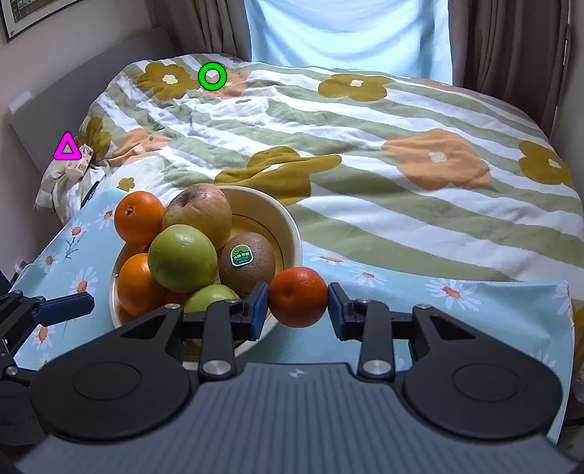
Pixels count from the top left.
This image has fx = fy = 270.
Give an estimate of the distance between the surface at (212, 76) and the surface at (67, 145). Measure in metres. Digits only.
0.814
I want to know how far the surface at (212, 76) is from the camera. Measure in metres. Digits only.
1.185
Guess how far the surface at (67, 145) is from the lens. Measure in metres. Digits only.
0.920
